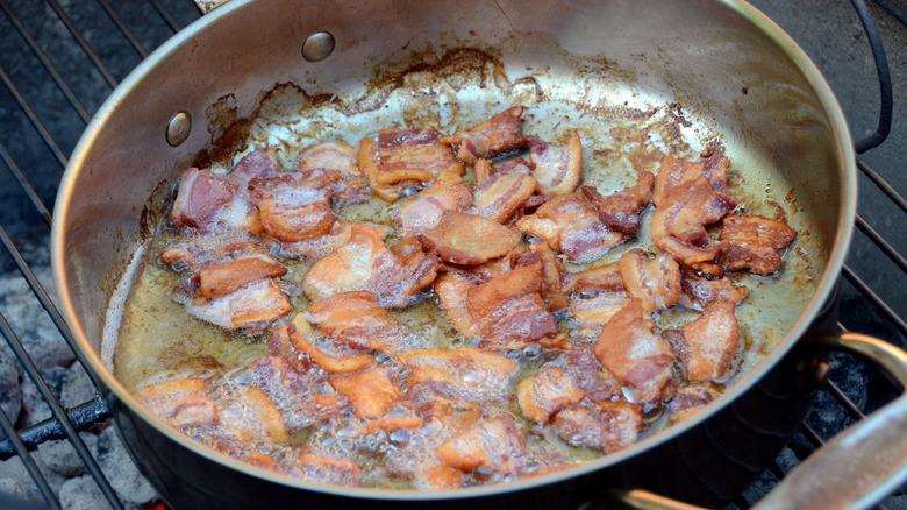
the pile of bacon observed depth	16.8 in
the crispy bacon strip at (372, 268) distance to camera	17.3 in
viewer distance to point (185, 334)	16.9 in
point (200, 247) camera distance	18.0 in
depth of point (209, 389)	16.1 in
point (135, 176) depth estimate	18.2 in
